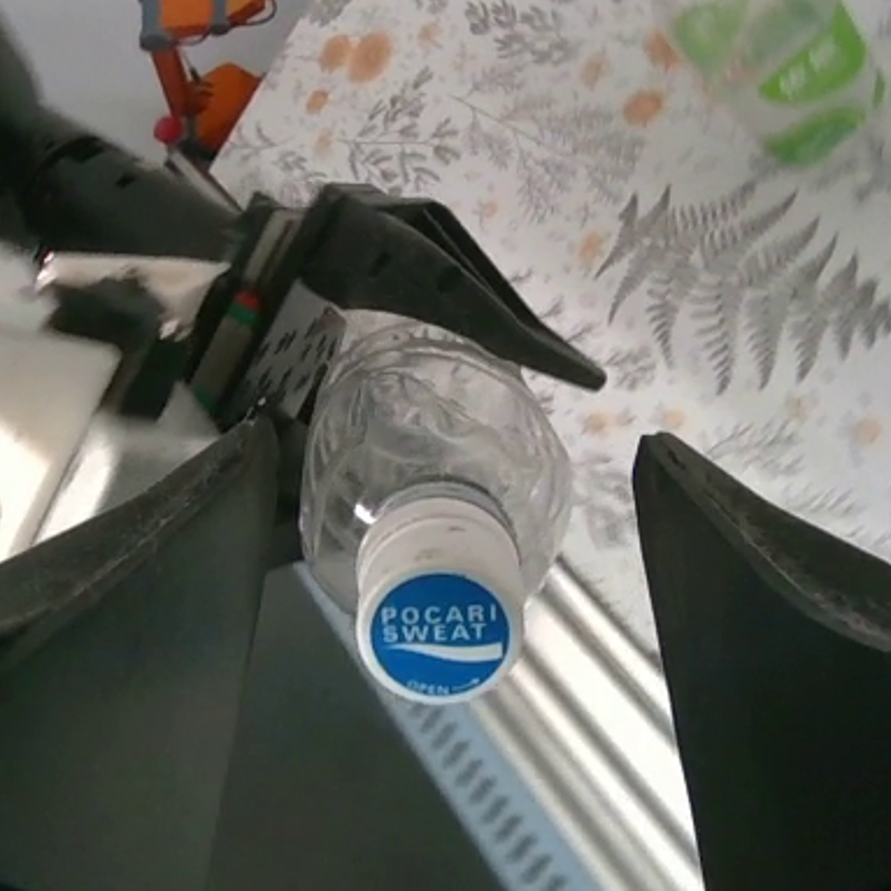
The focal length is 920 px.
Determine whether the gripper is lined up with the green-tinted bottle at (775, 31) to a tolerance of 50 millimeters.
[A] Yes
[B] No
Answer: [B] No
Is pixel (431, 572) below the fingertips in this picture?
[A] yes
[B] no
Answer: [A] yes
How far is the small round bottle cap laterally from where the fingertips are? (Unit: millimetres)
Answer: 3 millimeters to the left
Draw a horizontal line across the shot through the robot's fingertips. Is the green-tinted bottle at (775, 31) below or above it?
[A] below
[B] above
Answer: [B] above
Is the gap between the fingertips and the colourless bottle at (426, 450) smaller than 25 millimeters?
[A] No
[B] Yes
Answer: [A] No
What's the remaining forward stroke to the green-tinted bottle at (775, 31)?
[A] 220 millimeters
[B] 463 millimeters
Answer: [A] 220 millimeters
